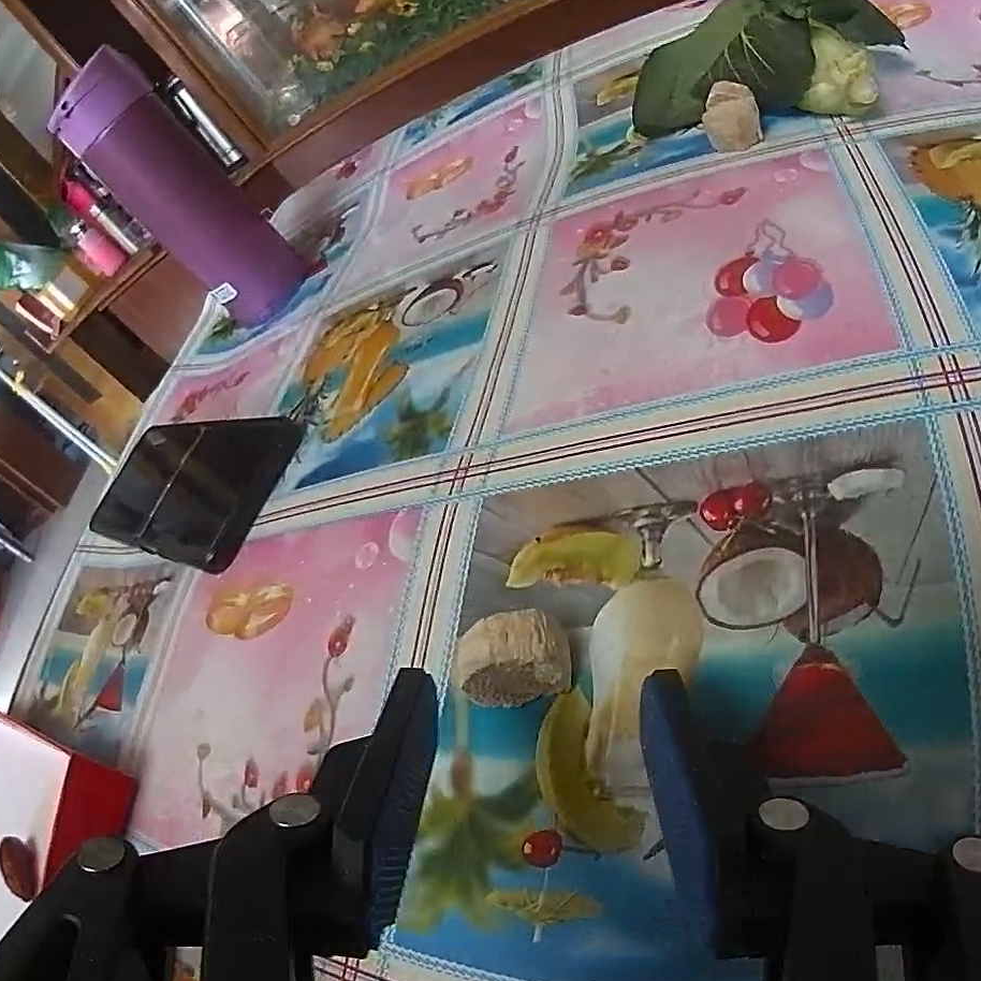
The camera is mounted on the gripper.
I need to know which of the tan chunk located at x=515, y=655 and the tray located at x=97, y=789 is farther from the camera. The tray is more distant.
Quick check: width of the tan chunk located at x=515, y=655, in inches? About 1.0 in, judging by the image.
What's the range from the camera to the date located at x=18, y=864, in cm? The depth is 19.5 cm.
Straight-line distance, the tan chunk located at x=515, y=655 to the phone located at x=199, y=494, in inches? They're about 8.3 in apart.
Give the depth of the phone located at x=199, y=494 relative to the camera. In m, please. Somewhere near 0.281 m.
